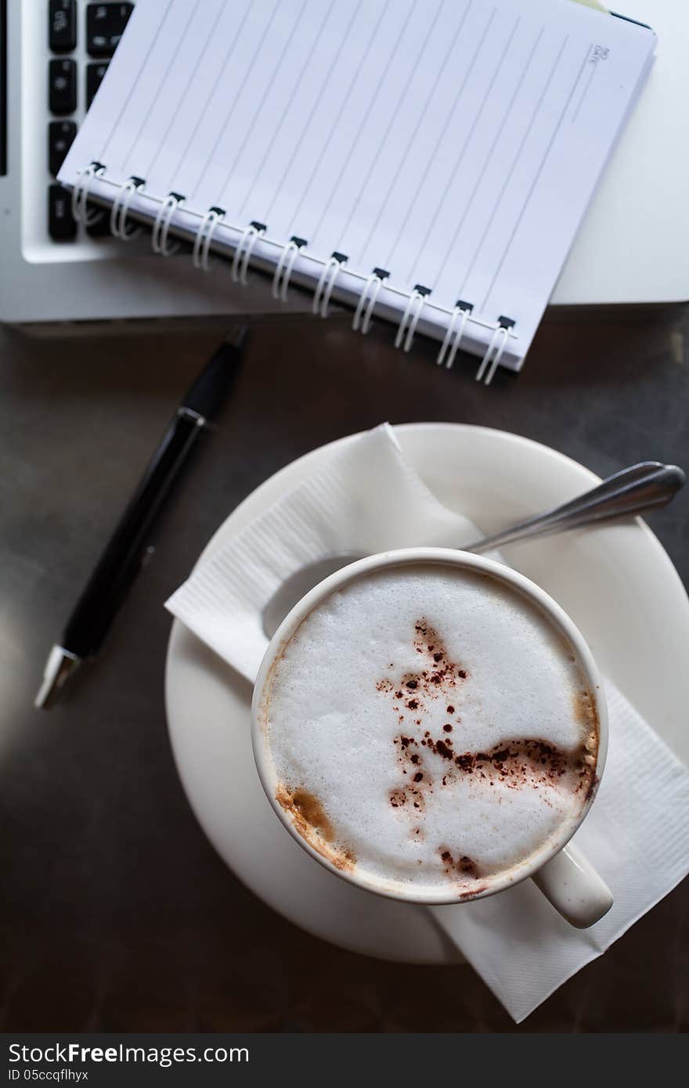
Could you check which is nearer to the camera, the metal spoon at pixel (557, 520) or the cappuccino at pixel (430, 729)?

The cappuccino

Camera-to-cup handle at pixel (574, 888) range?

About 288mm

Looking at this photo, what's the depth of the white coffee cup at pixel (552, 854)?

About 283mm

